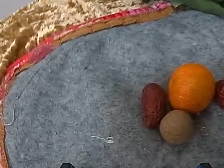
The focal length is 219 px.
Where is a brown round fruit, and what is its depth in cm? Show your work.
Position in the image: (176, 126)
Edges: (169, 144), (182, 111)
Apparent span = √((182 − 169)² + (144 − 111)²) = 35 px
Real span ≈ 2.2 cm
Depth = focal length × real span / apparent span = 219 × 2.2 / 35 = 13.8 cm
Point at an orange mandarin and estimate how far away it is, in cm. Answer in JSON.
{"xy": [191, 87], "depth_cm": 13.5}
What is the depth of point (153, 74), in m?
0.167
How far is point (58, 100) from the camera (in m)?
0.165
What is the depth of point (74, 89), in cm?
16.6
